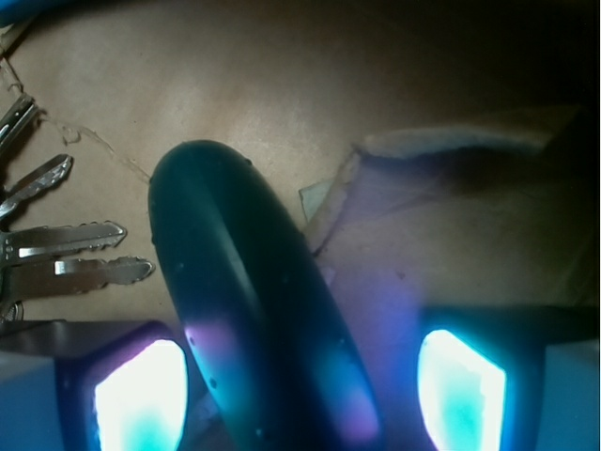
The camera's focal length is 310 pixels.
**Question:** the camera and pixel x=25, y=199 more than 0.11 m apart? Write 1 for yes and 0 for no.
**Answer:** 0

